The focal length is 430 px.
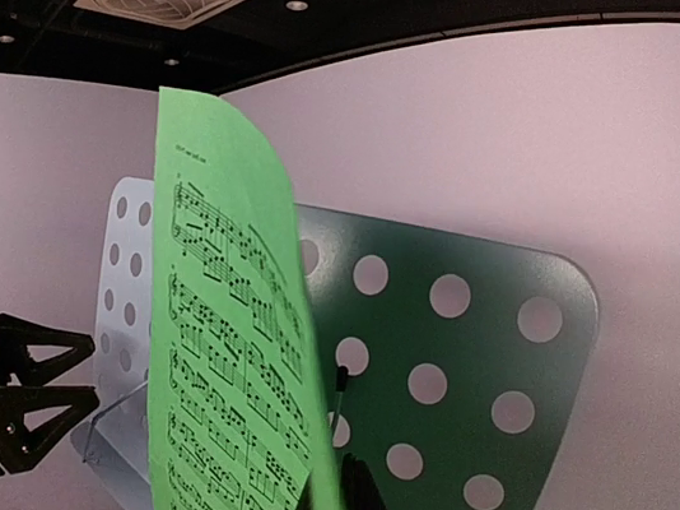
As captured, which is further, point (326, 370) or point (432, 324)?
point (326, 370)

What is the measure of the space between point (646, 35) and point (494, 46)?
0.695 ft

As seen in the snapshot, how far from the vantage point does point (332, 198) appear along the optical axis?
73.3 cm

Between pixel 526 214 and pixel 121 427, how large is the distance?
0.53 meters

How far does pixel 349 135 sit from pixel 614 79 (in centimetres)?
41.9

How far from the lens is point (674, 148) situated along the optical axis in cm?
40.3

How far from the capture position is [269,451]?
0.12m

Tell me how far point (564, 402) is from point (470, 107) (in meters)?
0.49

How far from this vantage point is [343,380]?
0.22 metres

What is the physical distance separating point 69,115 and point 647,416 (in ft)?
3.39

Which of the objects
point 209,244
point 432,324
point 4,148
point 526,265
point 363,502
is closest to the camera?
point 363,502

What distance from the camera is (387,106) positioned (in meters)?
0.65

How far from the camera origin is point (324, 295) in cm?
23.2

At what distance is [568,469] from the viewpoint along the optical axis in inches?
20.03

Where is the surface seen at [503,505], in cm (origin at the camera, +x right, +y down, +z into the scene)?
(7.8, 11.8, 17.2)

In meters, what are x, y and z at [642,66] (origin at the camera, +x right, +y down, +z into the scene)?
(0.372, -0.230, 0.410)

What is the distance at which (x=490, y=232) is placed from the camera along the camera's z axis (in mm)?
571

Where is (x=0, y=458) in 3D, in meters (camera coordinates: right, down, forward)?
(-0.219, 0.131, 0.199)

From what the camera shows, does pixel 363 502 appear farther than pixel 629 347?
No

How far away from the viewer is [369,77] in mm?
666

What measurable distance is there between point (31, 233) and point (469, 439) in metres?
0.75

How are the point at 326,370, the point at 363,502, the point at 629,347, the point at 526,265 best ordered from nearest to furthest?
the point at 363,502, the point at 526,265, the point at 326,370, the point at 629,347

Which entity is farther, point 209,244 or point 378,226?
point 378,226
